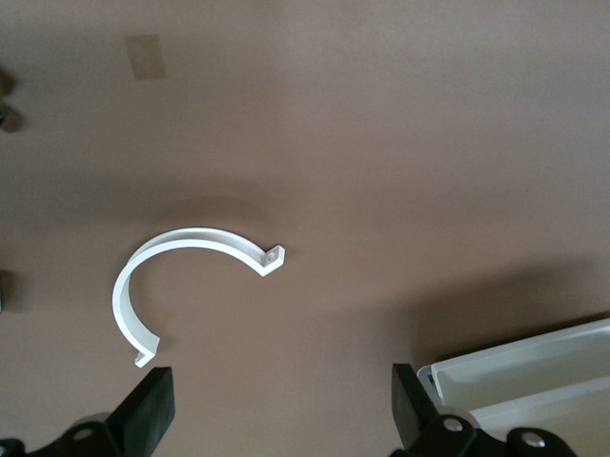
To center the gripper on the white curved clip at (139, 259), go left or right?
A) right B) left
B
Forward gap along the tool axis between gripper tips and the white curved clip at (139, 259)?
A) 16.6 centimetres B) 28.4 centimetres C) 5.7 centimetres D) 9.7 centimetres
A
